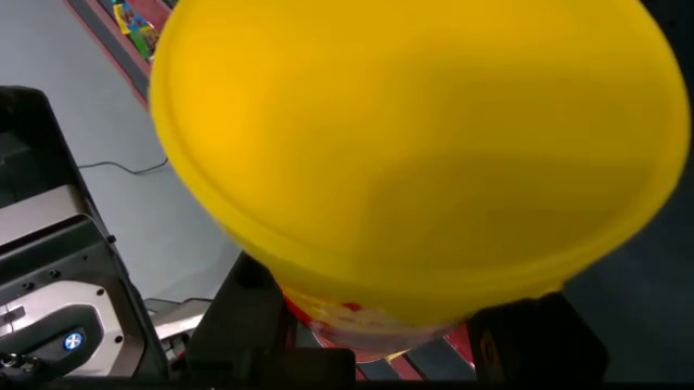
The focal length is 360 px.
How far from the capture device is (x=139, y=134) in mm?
1469

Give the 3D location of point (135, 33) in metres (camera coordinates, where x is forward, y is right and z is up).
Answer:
(1.016, -0.603, 0.470)

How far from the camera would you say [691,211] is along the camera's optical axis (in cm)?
31.5

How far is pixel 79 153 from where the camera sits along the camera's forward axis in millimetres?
1445

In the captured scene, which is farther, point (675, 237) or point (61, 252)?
point (61, 252)

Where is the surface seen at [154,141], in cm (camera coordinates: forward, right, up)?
(145.0, -77.9, 22.4)

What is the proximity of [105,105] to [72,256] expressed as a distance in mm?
1421

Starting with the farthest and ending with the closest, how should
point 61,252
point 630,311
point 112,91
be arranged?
point 112,91 → point 61,252 → point 630,311

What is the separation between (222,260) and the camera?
4.070 ft

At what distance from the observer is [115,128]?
1490 mm

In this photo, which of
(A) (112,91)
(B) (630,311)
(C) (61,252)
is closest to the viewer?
(B) (630,311)

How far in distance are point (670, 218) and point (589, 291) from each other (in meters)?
0.12

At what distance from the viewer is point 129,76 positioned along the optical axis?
156.9cm

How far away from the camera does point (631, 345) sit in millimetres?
257

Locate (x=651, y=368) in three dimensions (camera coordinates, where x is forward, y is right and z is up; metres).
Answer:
(0.250, 0.217, -0.122)

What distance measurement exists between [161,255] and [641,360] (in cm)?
133.4

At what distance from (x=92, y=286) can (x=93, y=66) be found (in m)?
1.67

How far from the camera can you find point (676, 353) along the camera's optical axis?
10.06 inches

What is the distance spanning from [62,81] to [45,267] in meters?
1.62

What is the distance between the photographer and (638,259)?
29.1 cm

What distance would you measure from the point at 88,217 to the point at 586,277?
0.52m

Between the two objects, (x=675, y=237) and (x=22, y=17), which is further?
(x=22, y=17)
